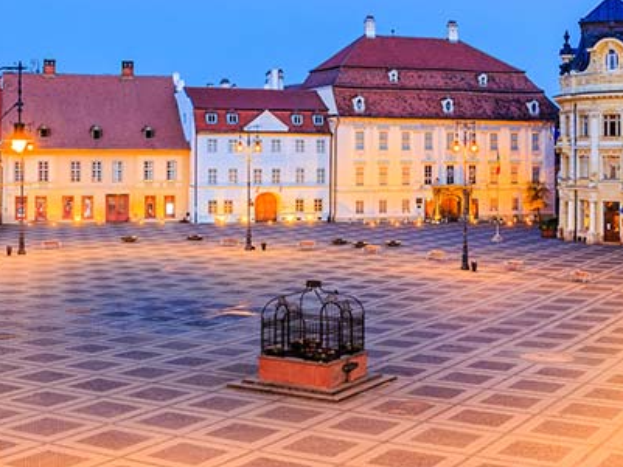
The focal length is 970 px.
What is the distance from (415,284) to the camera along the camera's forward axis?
158 feet

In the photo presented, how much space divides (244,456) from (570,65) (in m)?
63.7

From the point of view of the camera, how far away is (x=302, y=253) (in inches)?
2429

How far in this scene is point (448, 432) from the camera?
2340 centimetres

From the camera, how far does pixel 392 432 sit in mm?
23396

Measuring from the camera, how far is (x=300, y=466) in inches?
820

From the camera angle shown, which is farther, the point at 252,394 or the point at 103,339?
the point at 103,339

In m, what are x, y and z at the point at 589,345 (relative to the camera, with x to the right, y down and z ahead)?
(9.34, 3.71, 33.65)

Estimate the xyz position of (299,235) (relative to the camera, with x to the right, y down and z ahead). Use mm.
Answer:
(-989, 61, 73550)

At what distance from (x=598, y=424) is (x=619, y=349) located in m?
9.34

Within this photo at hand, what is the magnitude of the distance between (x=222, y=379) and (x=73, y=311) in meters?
13.1

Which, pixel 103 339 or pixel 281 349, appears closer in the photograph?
pixel 281 349

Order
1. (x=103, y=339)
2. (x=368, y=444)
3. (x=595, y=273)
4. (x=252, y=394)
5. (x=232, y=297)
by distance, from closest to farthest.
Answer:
(x=368, y=444) → (x=252, y=394) → (x=103, y=339) → (x=232, y=297) → (x=595, y=273)

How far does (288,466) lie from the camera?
819 inches

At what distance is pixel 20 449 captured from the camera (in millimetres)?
21666

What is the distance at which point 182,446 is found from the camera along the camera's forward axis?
72.4ft

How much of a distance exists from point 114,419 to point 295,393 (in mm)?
5097

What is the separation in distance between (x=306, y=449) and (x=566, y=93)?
5540 cm

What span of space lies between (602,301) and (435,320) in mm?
9251

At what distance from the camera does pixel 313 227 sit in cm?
7982

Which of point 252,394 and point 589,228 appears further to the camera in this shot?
point 589,228

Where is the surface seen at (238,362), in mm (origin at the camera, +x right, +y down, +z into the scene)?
(-2297, 3971, 30585)

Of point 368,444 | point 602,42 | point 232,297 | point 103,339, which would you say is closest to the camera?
point 368,444
